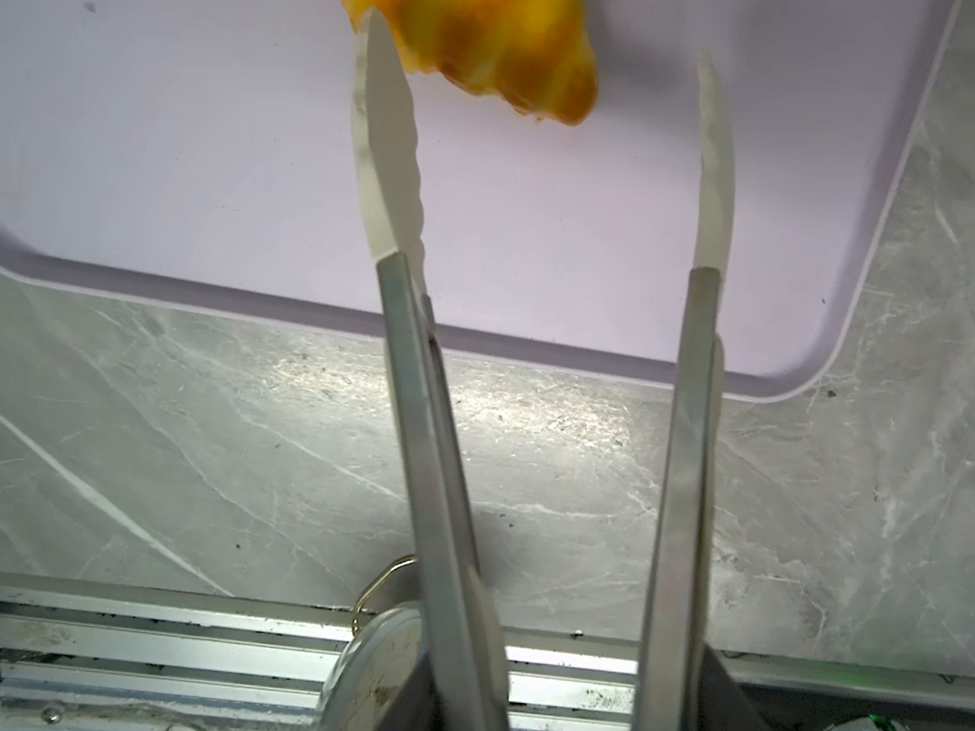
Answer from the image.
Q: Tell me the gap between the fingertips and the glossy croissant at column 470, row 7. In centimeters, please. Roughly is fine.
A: 18 cm.
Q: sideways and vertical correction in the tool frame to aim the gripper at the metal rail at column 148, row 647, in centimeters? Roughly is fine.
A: The in-plane displacement from the gripper axis to the metal rail at column 148, row 647 amounts to 23 cm to the left and 17 cm down.
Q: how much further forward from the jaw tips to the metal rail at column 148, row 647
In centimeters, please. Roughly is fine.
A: 13 cm along the approach axis.
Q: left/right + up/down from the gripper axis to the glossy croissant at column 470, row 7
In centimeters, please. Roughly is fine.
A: Move the gripper 3 cm to the left and 11 cm up.
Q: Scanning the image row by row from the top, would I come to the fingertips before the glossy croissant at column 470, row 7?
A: No.
